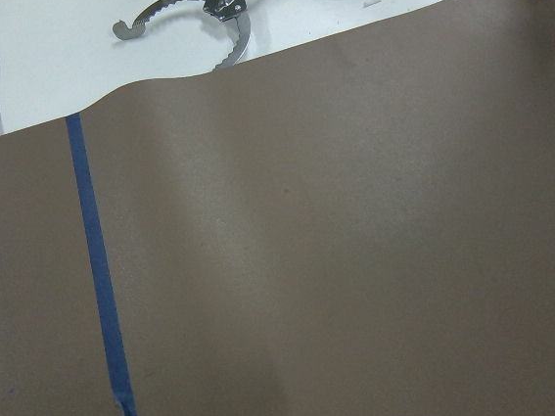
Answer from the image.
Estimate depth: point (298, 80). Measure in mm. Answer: 331
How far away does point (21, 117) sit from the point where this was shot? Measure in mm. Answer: 469
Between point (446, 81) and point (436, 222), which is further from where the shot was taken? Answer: point (446, 81)
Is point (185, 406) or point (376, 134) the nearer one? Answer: point (185, 406)
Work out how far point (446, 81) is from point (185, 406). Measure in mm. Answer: 270
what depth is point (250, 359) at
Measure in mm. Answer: 241
